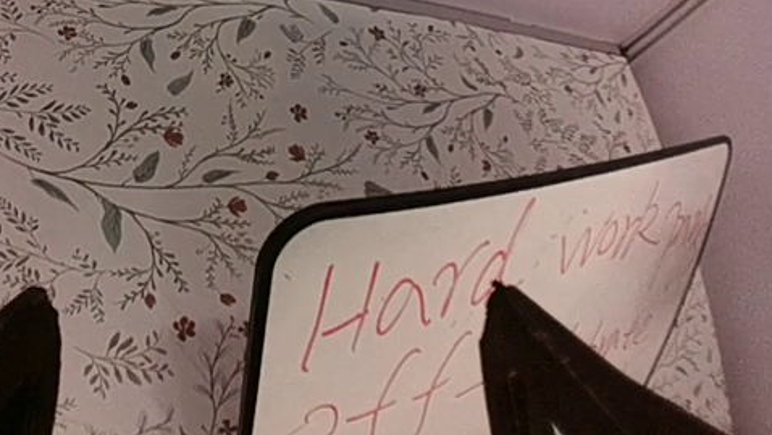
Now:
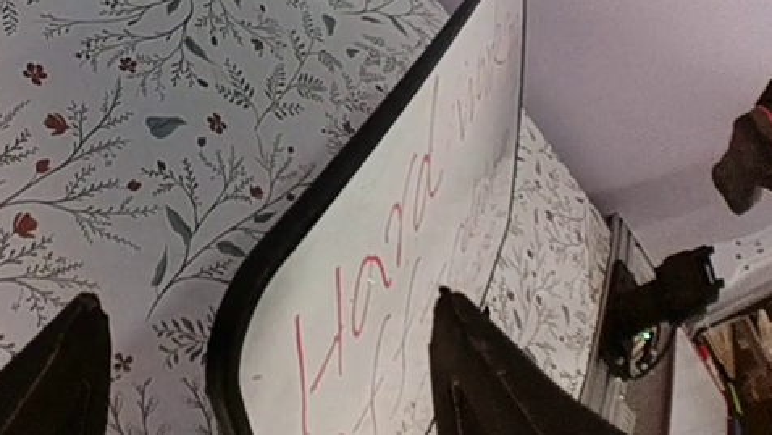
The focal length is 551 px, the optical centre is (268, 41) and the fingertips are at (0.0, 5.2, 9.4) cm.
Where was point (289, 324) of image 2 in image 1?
[323, 266]
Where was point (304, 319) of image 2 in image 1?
[336, 274]
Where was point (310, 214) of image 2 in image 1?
[373, 205]
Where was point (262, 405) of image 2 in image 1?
[282, 301]
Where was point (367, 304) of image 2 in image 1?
[397, 318]
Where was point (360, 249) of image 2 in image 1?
[404, 268]
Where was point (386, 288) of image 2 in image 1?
[422, 324]
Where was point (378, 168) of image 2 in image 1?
[446, 221]
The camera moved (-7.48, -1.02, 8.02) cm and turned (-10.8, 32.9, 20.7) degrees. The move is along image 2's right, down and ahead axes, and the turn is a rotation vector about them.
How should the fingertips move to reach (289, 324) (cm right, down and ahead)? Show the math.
Same point in image 1: (323, 266)
Lens distortion: significant, but it mostly cancels in the depth
Without the rotation = (323, 266) rotated by (10.8, -32.9, -20.7) degrees = (62, 188)
Parallax in x = 62 − 289 = -227 px
Pixels from centre = 62 − 268 = -206 px
Depth = (focal length × move right − pixels from centre × move ahead) / parallax = (551 × (-7.48) − (-206) × 8.02) / (-227) = (-4121.48 − (-1652.12)) / (-227) = -2469.36 / (-227) = 10.9 cm
Right of the camera ≈ 0.5 cm
Down from the camera ≈ 6.1 cm
From the fingertips = (right, down, depth) − fingertips = (0.5, 6.1, 10.9) − (0.0, 5.2, 9.4) = (0.5, 0.9, 1.5) cm
Is that point where the fingertips would close? maybe
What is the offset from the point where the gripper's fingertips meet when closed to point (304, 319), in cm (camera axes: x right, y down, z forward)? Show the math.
Same point in image 1: (336, 274)
Lens distortion: significant, but it mostly cancels in the depth
Without the rotation = (336, 274) rotated by (10.8, -32.9, -20.7) degrees = (78, 188)
Parallax in x = 78 − 304 = -226 px
Pixels from centre = 78 − 268 = -190 px
Depth = (focal length × move right − pixels from centre × move ahead) / parallax = (551 × (-7.48) − (-190) × 8.02) / (-226) = (-4121.48 − (-1523.8)) / (-226) = -2597.68 / (-226) = 11.5 cm
Right of the camera ≈ 0.8 cm
Down from the camera ≈ 6.3 cm
From the fingertips = (right, down, depth) − fingertips = (0.8, 6.3, 11.5) − (0.0, 5.2, 9.4) = (0.8, 1.1, 2.1) cm
Is that point where the fingertips would close? no
